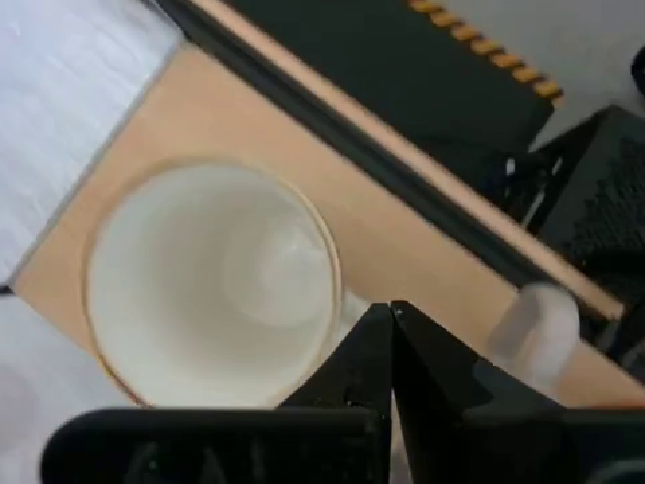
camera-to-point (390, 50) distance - 110 centimeters.
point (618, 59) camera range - 105 centimeters.
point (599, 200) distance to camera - 54 centimeters.
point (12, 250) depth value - 34 centimeters.
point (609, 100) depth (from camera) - 106 centimeters.
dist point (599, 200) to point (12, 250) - 63 centimeters.
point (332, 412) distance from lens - 4 centimeters.
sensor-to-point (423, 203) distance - 28 centimeters.
